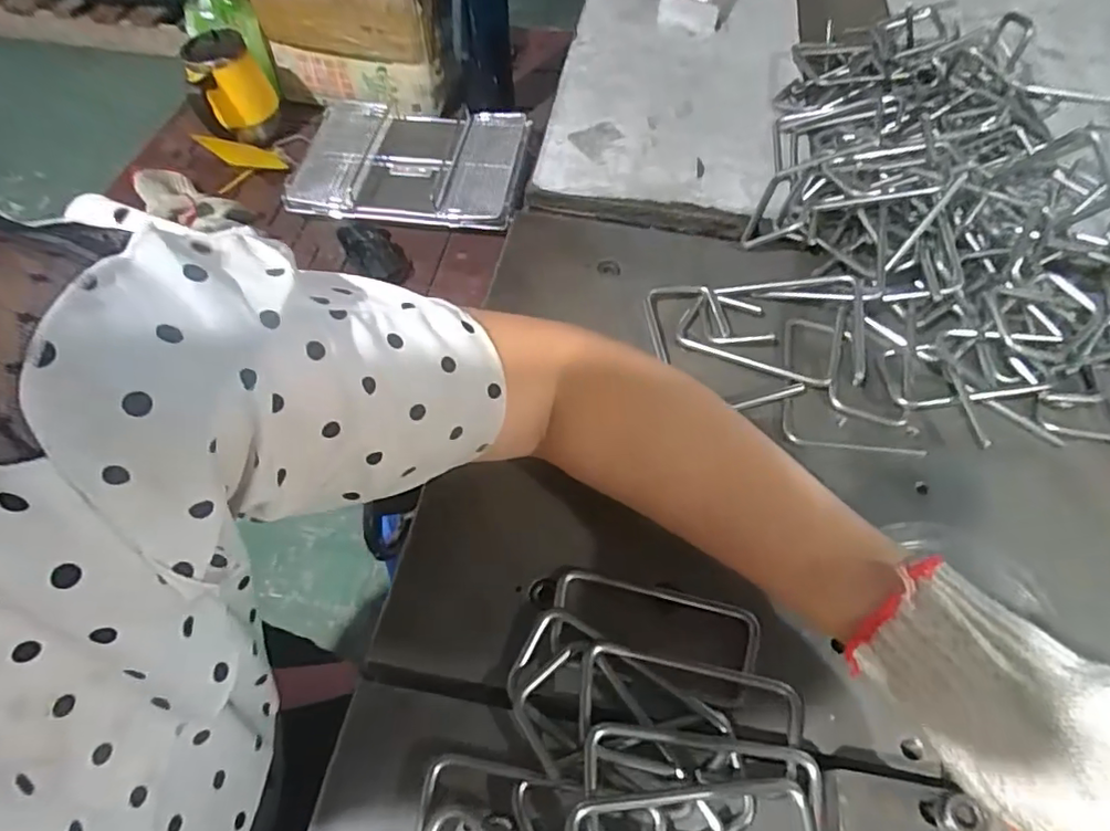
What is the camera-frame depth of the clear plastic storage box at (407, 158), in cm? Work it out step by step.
Edge pixels: (289, 175), (523, 193)
Actual span across the line of sight ~ 33.4 cm
Span in the image = sqrt((523 - 289)**2 + (193 - 175)**2) = 235 px
Focal length ~ 630 px
Distance from the camera = focal length * actual span / span in the image = 630 * 33.4 / 235 = 89.5 cm
